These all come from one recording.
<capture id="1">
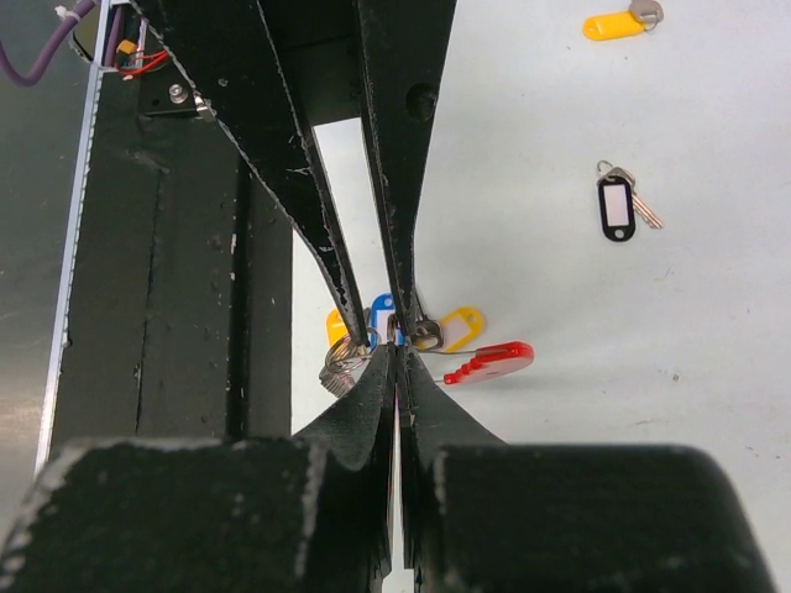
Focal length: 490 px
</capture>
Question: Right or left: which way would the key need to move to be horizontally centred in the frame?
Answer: Left.

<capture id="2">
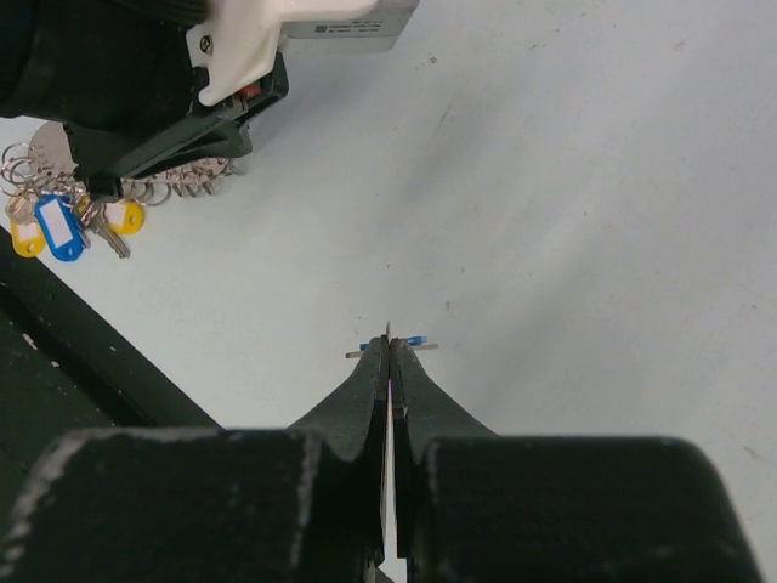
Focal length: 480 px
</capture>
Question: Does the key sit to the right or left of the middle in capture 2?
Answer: Left.

